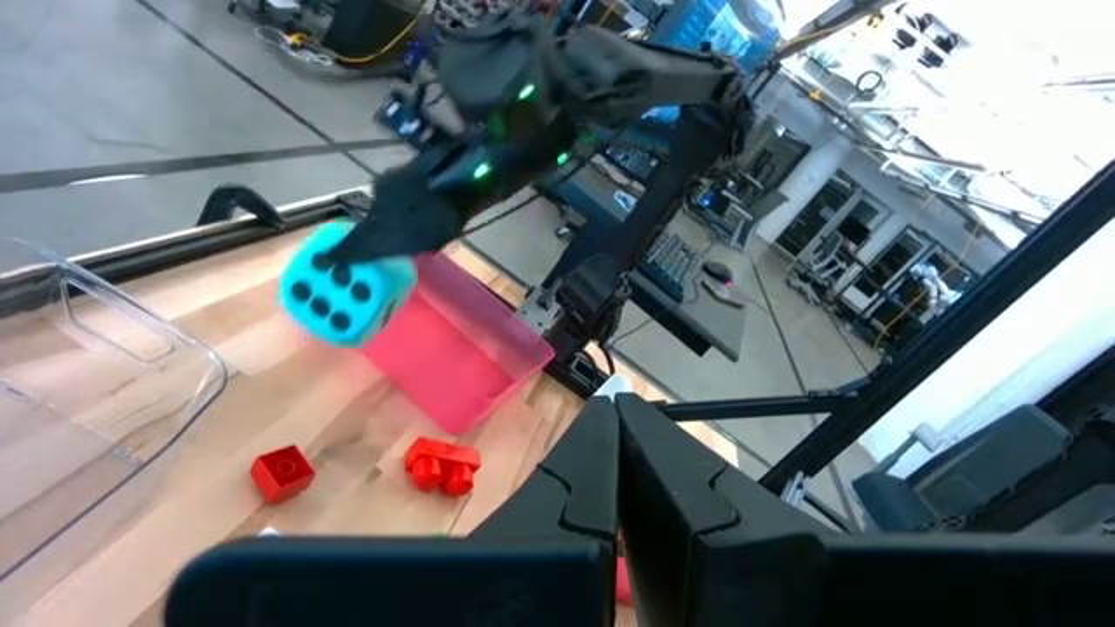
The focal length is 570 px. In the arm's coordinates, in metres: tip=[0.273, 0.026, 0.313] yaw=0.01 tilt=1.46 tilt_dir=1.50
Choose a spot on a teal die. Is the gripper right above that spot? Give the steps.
Teal die: pixel (342, 298)
Going straight down, the gripper lands: below the image
Gap right in the image ≈ -0.085 m
Gap up in the image ≈ 0.308 m
Image right, in the arm's axes = (cos(yaw), sin(yaw)) = (cos(0.01), sin(0.01)) = (1.000, 0.010)
Image up, in the arm's axes = (-sin(yaw), cos(yaw)) = (-0.010, 1.000)
Move = gap right × image right + gap up × image up = -0.085 × (1.000, 0.010) + 0.308 × (-0.010, 1.000) = (-0.088, 0.307) m
New position = tip + move = (0.273, 0.026) + (-0.088, 0.307) = (0.185, 0.333) m
Distance to move = √((-0.088)² + 0.307²) = 0.319 m
Lined up (within 0.02 m)? 0.319 ≥ 0.02, so no
